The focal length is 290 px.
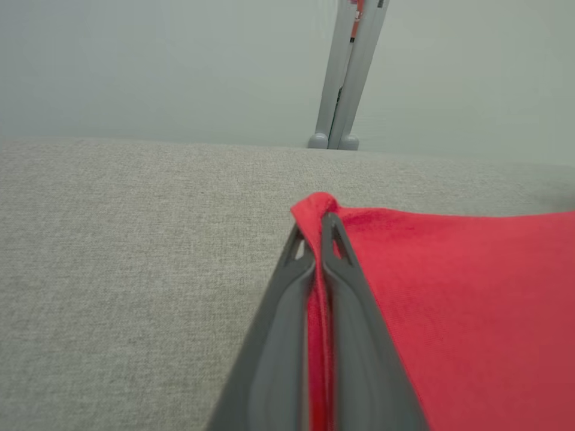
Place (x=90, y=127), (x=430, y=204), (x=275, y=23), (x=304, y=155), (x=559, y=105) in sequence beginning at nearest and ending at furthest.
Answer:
(x=430, y=204) < (x=304, y=155) < (x=275, y=23) < (x=90, y=127) < (x=559, y=105)

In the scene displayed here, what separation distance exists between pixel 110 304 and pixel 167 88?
42.8cm

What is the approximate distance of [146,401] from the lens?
0.118 m

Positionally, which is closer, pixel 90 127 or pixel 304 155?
pixel 304 155

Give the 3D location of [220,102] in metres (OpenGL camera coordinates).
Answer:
(-0.113, 0.196, -0.504)

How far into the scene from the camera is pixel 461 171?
287mm

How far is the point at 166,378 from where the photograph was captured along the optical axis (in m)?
0.124

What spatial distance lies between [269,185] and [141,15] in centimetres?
36.0

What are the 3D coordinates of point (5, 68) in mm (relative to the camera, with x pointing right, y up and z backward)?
(-405, 210, -417)

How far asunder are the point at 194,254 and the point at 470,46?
590 mm

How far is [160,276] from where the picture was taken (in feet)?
0.518

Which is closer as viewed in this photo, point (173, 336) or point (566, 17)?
point (173, 336)

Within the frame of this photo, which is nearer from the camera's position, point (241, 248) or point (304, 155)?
point (241, 248)

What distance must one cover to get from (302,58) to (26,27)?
1.268 ft

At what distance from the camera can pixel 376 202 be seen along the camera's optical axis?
0.222 metres

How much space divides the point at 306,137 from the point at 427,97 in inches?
9.85

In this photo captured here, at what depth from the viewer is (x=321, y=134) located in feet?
1.885

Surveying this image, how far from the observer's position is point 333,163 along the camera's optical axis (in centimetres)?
26.5

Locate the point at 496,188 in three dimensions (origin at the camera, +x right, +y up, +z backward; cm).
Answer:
(20.1, 2.6, -26.3)

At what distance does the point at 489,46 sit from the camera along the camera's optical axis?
19.05 inches

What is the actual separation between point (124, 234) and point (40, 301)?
50 millimetres

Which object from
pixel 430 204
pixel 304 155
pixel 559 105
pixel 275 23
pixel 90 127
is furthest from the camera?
pixel 559 105

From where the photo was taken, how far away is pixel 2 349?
0.126 m
